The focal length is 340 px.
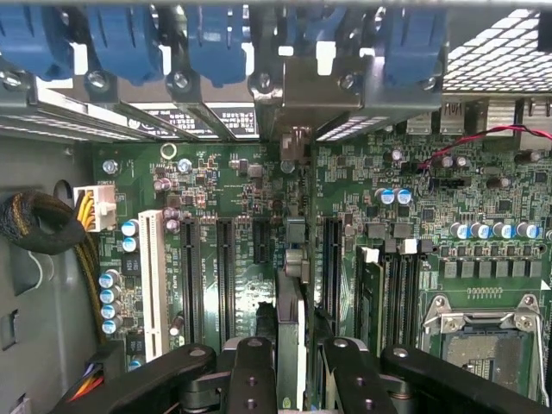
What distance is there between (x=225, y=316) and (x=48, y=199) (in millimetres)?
111

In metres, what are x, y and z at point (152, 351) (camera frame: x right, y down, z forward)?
(-0.070, 0.079, 0.191)

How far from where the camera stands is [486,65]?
117mm

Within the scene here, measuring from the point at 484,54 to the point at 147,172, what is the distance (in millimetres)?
164

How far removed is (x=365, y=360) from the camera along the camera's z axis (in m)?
0.095

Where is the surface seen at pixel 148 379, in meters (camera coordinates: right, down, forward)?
(-0.032, 0.042, 0.085)

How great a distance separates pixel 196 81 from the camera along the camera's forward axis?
0.269 ft

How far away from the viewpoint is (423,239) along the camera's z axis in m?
0.185

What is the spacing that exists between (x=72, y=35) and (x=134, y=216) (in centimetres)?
12.9

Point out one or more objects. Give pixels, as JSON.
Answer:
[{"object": "gpu", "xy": [291, 293]}]

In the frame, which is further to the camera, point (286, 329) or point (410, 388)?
point (286, 329)

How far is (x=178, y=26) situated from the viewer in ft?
0.248

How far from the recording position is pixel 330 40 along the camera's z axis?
8.0 cm

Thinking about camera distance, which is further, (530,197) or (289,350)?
(530,197)

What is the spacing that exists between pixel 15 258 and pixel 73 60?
0.347 ft

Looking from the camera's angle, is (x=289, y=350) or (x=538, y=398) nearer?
(x=289, y=350)

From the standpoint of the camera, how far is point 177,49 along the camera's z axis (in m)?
0.078

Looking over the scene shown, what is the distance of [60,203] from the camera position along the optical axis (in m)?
0.160
